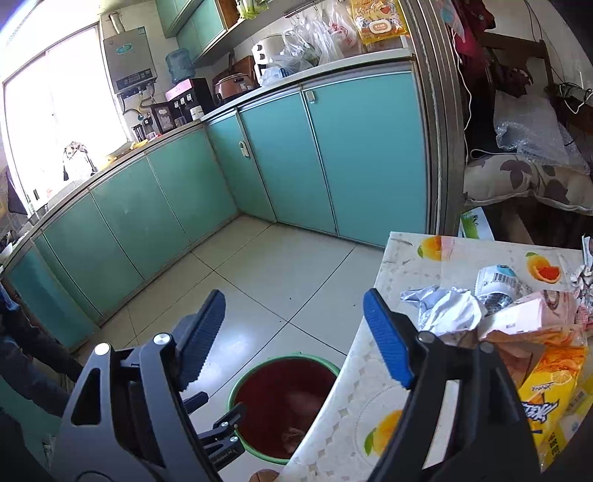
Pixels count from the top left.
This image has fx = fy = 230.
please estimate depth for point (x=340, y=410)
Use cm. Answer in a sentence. The range from the camera to point (x=340, y=410) is 15.3 cm.
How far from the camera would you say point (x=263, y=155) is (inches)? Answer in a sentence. Relative to the camera, point (x=263, y=155) sits at a depth of 41.9 in.
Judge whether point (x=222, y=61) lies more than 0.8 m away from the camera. yep
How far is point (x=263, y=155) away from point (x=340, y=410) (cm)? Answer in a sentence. From point (x=263, y=155) to point (x=340, y=410) it is 107.2 cm.
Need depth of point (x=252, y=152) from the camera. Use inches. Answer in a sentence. The camera is separated from point (x=252, y=152) by 43.2 in.
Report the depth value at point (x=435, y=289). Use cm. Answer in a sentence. The camera sees point (x=435, y=289) at a depth of 18.1 cm.
